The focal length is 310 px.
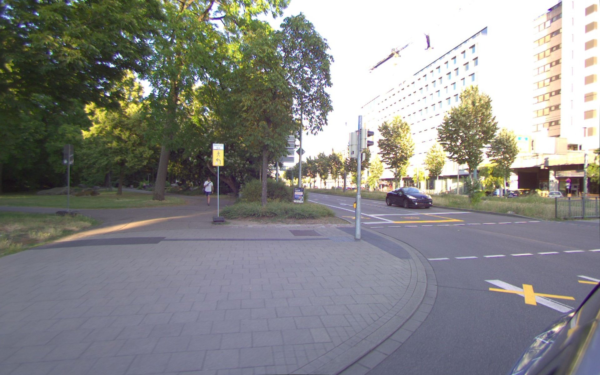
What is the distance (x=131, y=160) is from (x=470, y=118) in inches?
1172

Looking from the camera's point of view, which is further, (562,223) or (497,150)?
(497,150)

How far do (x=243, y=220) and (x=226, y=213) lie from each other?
156 cm

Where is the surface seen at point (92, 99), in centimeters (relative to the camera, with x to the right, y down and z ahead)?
(-658, -263, 1002)

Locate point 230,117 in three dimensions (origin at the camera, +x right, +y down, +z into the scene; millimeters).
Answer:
(-4744, -4590, 22388)

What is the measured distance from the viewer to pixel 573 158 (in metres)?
42.7

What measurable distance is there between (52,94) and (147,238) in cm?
594

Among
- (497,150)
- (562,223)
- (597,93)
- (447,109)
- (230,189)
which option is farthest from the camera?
(597,93)

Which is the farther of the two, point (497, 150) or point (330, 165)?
point (330, 165)

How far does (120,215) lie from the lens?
1346 centimetres

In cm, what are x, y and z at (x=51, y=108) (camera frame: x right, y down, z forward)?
(-2958, -881, 3749)

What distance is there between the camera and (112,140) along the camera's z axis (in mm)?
31610

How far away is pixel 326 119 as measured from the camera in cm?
1538

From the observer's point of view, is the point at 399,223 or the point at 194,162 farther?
the point at 194,162

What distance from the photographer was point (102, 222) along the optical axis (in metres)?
11.8

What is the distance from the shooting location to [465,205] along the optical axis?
18798mm

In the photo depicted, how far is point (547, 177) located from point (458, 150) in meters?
47.2

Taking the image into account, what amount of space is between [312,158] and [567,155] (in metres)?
42.9

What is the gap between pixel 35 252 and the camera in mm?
6777

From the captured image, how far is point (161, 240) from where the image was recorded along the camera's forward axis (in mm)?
7855

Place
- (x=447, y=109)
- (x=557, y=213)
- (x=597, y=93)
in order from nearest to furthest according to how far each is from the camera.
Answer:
(x=557, y=213)
(x=447, y=109)
(x=597, y=93)

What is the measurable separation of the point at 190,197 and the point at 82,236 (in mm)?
22452

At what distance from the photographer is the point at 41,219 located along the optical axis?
1156 cm
